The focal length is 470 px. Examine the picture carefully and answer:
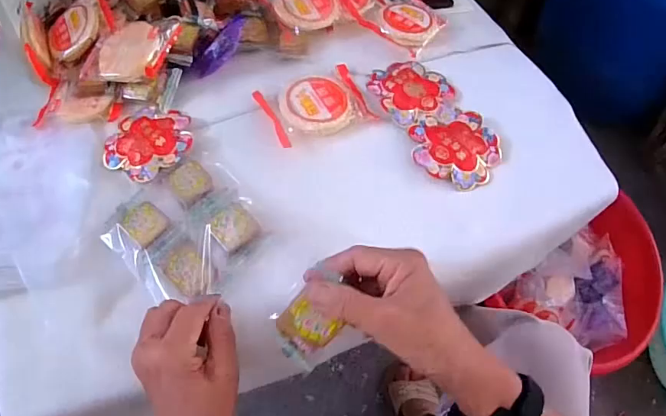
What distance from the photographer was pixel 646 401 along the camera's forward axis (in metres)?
0.826

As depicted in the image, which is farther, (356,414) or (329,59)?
(356,414)

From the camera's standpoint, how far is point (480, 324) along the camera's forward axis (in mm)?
517

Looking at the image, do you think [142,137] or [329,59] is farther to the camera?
[329,59]

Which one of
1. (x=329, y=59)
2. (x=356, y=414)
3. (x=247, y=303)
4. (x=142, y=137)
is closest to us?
(x=247, y=303)

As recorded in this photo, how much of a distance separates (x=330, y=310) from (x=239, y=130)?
23.1 centimetres

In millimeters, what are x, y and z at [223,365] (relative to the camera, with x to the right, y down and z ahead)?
(-76, 111, 312)

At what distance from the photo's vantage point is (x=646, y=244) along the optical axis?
87.1 centimetres

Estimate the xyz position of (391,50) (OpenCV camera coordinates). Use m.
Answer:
(0.076, -0.201, 0.575)

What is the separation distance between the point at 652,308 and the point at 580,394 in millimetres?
622

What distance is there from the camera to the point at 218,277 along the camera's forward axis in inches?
15.33

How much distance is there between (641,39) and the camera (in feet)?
3.312

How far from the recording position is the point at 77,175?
42.7cm

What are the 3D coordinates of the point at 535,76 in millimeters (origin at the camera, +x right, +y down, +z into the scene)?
(264, -171, 557)

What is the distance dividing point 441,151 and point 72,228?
0.365 m

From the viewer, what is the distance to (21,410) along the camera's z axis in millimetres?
314

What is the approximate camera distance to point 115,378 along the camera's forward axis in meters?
0.352

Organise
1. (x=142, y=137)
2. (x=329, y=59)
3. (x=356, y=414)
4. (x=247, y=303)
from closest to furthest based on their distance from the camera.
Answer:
(x=247, y=303)
(x=142, y=137)
(x=329, y=59)
(x=356, y=414)

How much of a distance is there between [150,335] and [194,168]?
18.1cm

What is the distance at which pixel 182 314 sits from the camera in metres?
0.316

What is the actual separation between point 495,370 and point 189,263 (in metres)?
0.258

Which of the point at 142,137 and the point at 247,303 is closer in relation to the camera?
the point at 247,303

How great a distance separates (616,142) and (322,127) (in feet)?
3.749
